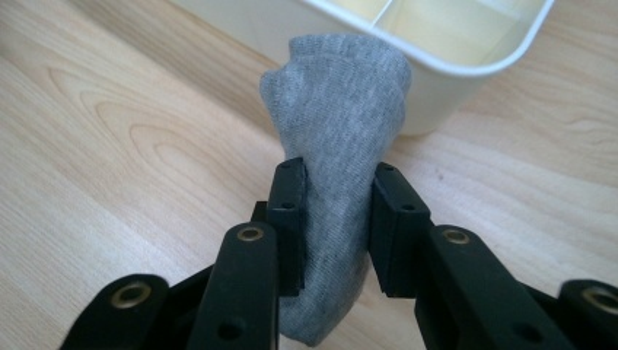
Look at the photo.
**Question:** Depth estimate for the grey sock at [335, 146], please. Give it in centimetres.
**Answer:** 9.1 cm

**Question:** please estimate depth for the spot at pixel [519, 64]
Give it in centimetres.
**Answer:** 19.6 cm

**Question:** Is the spot at pixel [470, 181] less than 10 cm away from where the picture was taken?
**Answer:** No

**Question:** the spot at pixel [480, 234] or the spot at pixel [206, 104] nearer to camera
**Answer:** The spot at pixel [480, 234]

